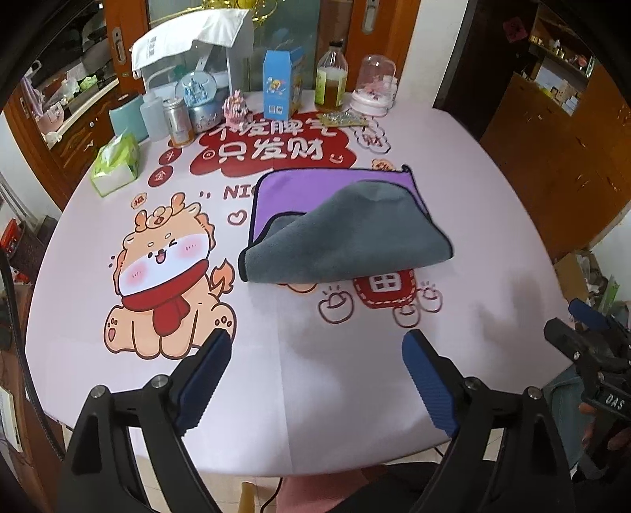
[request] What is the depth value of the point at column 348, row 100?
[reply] approx. 57.9 centimetres
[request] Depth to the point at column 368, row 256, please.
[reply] approx. 30.8 centimetres
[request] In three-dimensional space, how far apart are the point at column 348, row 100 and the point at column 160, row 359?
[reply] approx. 74.6 centimetres
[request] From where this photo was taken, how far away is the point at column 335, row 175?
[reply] approx. 39.8 centimetres
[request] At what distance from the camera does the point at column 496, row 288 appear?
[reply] approx. 32.1 centimetres
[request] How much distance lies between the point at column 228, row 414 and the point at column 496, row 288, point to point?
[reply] approx. 43.3 centimetres
